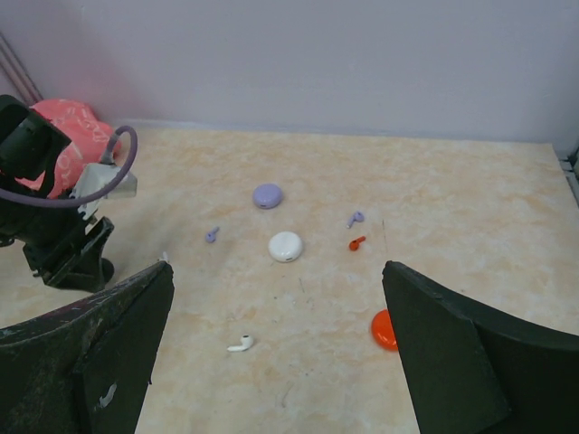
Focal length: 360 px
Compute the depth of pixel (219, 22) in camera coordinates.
approx. 639 mm
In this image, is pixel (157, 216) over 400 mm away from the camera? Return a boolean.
true
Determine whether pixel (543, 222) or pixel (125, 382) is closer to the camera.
pixel (125, 382)
